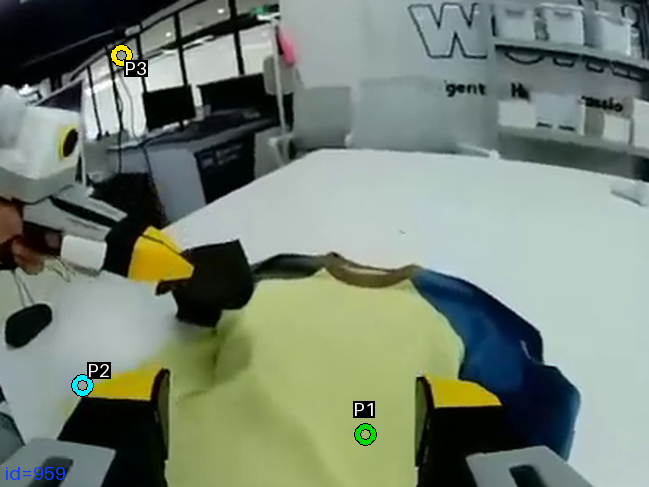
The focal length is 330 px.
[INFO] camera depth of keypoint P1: 0.24 m
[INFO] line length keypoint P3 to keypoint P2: 6.08 m
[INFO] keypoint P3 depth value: 4.24 m
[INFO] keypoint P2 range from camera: 0.28 m
